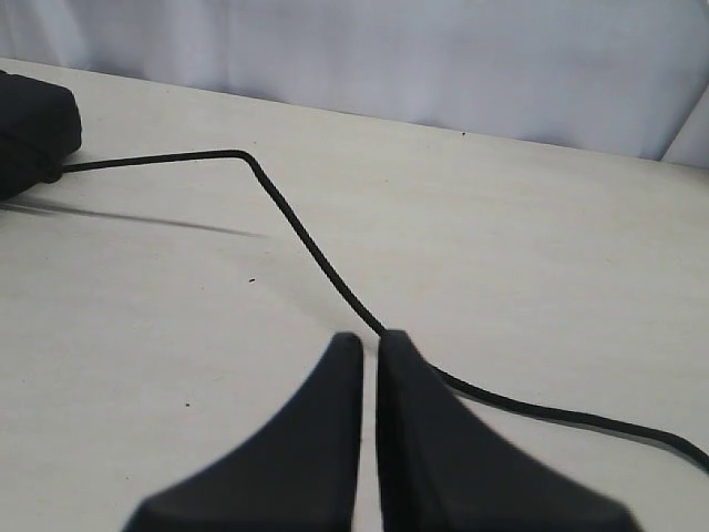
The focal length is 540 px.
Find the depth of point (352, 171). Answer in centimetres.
about 59 cm
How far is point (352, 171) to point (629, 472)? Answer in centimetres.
about 37 cm
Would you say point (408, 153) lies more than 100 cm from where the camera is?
no
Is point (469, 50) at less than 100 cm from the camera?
yes
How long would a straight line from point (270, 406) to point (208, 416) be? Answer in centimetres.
about 4 cm
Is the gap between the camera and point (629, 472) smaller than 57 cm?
yes
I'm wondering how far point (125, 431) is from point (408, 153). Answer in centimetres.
about 45 cm
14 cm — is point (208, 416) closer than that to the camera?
no
